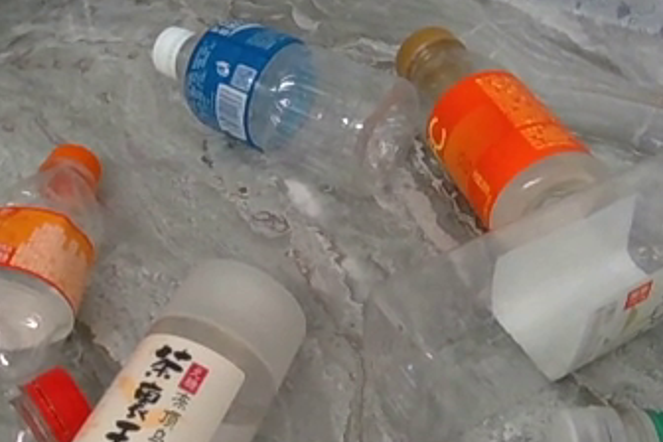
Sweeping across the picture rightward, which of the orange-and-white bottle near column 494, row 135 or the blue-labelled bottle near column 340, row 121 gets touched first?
The blue-labelled bottle.
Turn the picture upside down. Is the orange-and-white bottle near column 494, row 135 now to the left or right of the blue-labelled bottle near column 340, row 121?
Left.
